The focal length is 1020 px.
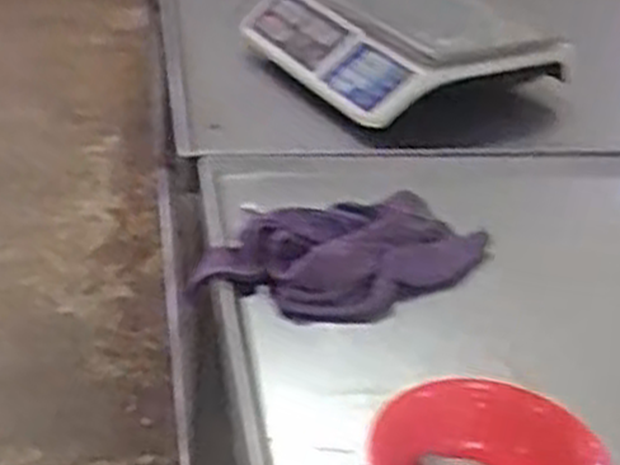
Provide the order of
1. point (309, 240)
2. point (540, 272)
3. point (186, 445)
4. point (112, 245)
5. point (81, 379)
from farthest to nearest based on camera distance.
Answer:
point (112, 245)
point (81, 379)
point (186, 445)
point (540, 272)
point (309, 240)

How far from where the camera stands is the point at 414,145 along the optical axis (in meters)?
1.200

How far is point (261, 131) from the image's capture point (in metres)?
1.330

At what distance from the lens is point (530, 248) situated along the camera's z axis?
1088mm

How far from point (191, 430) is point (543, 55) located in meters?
0.772

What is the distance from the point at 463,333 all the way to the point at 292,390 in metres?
0.157

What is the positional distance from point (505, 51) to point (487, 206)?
0.317 m

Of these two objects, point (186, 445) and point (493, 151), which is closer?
point (493, 151)

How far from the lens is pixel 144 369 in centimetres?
192.3

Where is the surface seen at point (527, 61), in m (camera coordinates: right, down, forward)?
(0.293, -0.230, 1.364)

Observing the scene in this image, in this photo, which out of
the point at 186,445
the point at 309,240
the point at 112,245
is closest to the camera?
the point at 309,240

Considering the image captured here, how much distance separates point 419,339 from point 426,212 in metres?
0.166

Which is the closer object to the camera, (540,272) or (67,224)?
(540,272)

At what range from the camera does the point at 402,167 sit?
113.2cm

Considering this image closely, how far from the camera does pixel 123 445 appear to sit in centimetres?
181.6

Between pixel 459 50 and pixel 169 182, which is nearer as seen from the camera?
pixel 459 50

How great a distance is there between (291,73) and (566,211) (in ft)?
1.259

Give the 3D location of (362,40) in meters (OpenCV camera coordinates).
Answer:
(0.062, -0.226, 1.191)

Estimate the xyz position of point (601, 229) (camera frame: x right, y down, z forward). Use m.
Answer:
(0.331, -0.004, 1.147)

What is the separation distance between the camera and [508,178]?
118.0 cm

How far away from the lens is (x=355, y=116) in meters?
1.203

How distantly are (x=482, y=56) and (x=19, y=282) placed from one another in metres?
1.108

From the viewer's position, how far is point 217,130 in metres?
1.177
